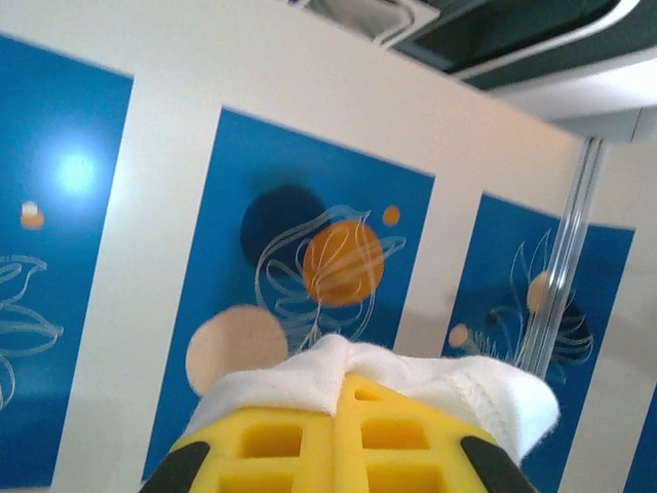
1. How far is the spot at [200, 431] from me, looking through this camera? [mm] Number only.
67
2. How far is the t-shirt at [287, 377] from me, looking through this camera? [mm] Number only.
79
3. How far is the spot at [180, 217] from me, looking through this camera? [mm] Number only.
607
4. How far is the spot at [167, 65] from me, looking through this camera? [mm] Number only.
569
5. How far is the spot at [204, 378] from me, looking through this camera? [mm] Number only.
660
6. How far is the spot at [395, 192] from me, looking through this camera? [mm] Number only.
747
